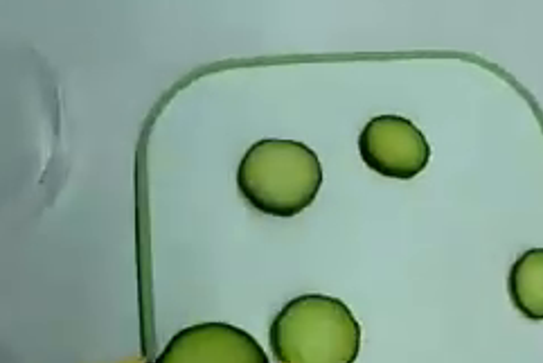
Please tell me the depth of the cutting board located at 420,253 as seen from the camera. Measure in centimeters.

About 17.9 cm.

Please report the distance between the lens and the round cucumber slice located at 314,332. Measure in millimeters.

Its depth is about 161 mm.

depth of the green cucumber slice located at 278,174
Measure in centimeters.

Close to 19.1 cm.

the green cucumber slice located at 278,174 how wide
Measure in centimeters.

It's about 3.4 cm across.

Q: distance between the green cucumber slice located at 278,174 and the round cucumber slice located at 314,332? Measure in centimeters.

About 6.4 cm.

